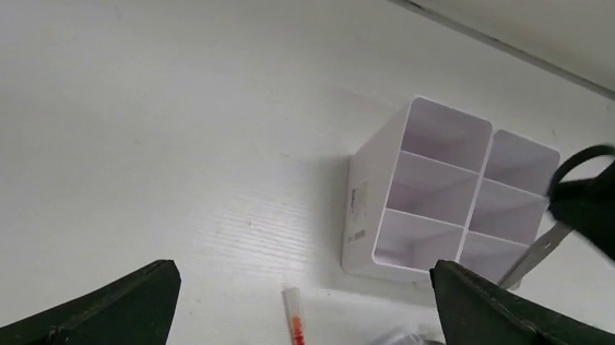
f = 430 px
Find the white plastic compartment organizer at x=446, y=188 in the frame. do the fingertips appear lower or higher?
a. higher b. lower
b
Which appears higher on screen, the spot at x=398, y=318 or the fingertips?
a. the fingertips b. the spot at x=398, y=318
a
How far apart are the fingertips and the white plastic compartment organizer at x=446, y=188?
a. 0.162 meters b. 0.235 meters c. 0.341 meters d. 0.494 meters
c
